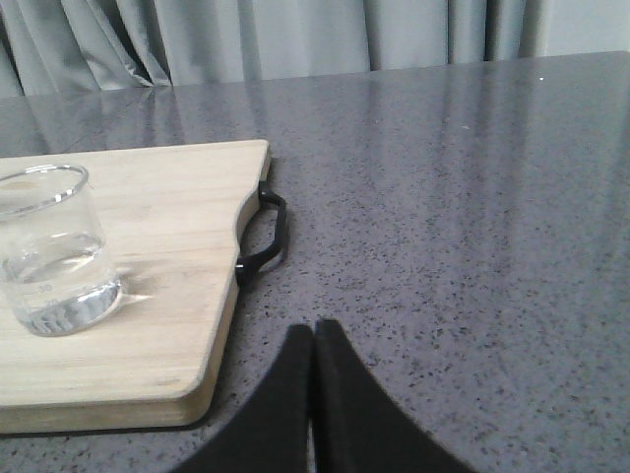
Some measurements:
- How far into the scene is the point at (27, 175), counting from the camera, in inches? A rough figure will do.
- 9 in
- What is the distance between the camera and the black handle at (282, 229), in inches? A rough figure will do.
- 12 in
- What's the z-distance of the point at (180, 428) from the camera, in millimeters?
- 187 mm
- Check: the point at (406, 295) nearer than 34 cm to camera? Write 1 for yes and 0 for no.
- 1
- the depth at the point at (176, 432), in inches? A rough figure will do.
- 7 in
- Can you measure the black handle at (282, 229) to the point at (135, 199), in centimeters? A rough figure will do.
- 11 cm
